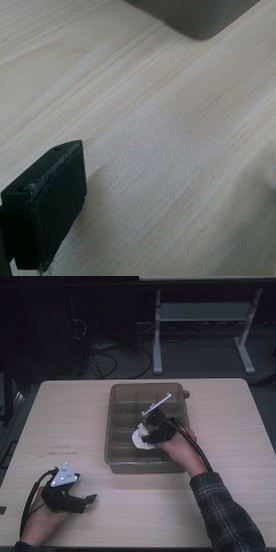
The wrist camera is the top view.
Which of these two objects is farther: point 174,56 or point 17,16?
point 17,16

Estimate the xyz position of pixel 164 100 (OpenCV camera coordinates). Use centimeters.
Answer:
(1.4, -1.9, 12.4)

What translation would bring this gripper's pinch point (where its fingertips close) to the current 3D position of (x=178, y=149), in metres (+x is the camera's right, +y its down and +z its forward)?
(-0.002, -0.002, 0.000)

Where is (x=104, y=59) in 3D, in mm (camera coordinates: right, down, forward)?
(-18, -44, 140)

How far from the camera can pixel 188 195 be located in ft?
0.330

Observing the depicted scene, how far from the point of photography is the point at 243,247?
89 mm

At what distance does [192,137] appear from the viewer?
4.44 inches

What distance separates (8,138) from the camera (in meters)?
0.120

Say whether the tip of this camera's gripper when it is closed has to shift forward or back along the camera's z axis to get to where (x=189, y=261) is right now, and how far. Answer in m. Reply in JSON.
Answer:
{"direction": "back", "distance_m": 0.022}

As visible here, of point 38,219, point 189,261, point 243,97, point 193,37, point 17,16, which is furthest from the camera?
point 17,16

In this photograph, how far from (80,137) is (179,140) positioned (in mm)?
46

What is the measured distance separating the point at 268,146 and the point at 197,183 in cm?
3.8

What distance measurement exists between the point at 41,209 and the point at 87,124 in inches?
2.37

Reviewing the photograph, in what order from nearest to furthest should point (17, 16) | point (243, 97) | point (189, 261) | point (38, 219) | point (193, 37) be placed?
point (38, 219)
point (189, 261)
point (243, 97)
point (193, 37)
point (17, 16)

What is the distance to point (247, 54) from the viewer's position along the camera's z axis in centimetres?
13.4

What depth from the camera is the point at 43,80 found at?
135 millimetres

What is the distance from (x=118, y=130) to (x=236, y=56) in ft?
0.256

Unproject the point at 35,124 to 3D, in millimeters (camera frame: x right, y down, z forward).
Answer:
(-48, -6, 123)

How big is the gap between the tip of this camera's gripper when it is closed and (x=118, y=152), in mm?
29

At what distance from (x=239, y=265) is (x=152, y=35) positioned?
12.6 centimetres

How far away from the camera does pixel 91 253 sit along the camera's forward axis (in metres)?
0.094

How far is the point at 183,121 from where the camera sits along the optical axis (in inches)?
4.62

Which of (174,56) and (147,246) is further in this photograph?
(174,56)

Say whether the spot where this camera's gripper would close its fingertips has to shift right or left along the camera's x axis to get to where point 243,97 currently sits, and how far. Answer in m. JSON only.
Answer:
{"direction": "right", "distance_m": 0.032}

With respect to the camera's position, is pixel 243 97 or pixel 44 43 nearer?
pixel 243 97

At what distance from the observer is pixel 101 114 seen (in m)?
0.123

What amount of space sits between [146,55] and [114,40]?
0.074 ft
